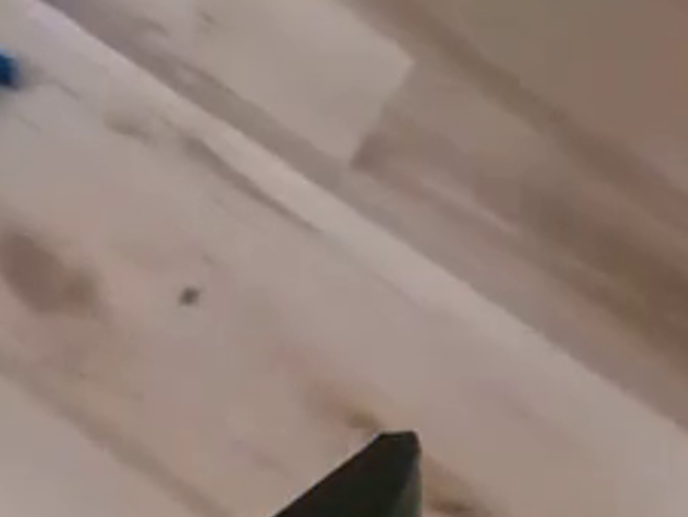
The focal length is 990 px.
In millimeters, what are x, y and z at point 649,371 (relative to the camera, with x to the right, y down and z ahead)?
(83, 30, 258)

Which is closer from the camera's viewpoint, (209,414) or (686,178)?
(686,178)

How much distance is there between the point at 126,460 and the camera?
0.952 feet

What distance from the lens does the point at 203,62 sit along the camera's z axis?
28.9cm

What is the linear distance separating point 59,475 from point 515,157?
0.517ft

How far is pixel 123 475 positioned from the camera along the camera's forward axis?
290mm

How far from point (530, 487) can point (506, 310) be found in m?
0.05

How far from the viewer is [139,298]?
0.29m

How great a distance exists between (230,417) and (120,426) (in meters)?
0.03

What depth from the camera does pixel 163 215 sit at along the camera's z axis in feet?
0.95

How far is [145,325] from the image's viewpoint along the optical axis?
0.29 m

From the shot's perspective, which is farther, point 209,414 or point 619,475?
point 209,414

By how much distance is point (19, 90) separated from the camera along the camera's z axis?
0.30 meters

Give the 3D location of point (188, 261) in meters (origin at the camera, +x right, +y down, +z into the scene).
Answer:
(-0.042, 0.001, 0.288)

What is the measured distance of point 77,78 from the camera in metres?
0.30

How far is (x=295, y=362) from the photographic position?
280 millimetres

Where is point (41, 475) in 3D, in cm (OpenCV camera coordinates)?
(-8.5, 6.2, 29.6)

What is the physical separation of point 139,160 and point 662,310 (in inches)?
5.99

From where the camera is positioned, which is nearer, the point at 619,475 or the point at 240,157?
the point at 619,475

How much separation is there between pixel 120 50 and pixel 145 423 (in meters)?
0.11

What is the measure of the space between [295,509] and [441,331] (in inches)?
7.44
